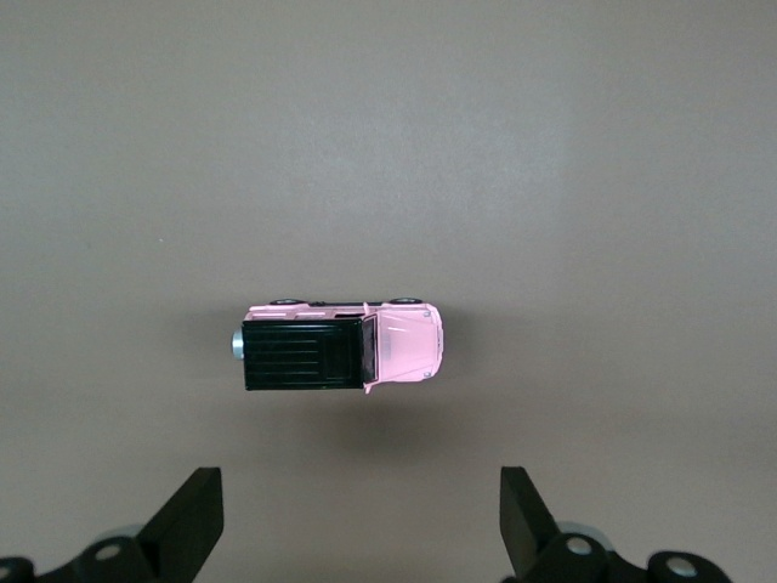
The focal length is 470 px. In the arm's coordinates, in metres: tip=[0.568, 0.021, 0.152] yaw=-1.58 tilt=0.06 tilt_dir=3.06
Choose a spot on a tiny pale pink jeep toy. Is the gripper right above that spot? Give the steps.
Tiny pale pink jeep toy: pixel (339, 349)
Where the gripper would land: (376, 368)
Offset right in the picture ≈ -0.020 m
Offset up in the picture ≈ 0.016 m
Picture right, in the arm's axes = (cos(yaw), sin(yaw)) = (cos(-1.58), sin(-1.58)) = (-0.009, -1.000)
Picture up, in the arm's axes = (-sin(yaw), cos(yaw)) = (1.000, -0.009)
Move = offset right × picture right + offset up × picture up = -0.020 × (-0.009, -1.000) + 0.016 × (1.000, -0.009) = (0.016, 0.020) m
New position = tip + move = (0.568, 0.021) + (0.016, 0.020) = (0.584, 0.041) m
Length of the move = √(0.016² + 0.020²) = 0.026 m
Lined up (within 0.02 m)? 0.026 ≥ 0.02, so no
